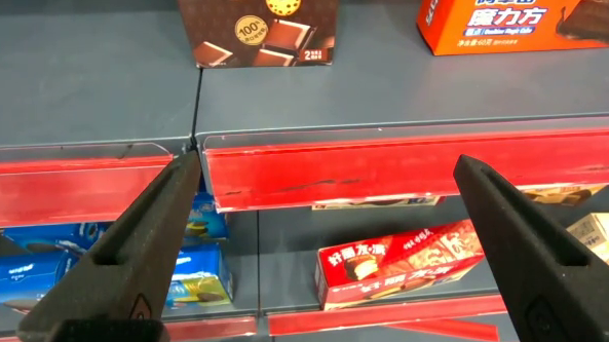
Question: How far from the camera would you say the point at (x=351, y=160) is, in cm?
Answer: 19.4

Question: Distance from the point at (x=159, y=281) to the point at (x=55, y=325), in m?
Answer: 0.028

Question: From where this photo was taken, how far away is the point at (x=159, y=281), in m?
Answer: 0.088

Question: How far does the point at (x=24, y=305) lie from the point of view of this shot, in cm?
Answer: 43.2

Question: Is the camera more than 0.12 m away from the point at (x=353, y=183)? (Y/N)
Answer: Y

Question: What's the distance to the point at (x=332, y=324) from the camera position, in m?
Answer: 0.526

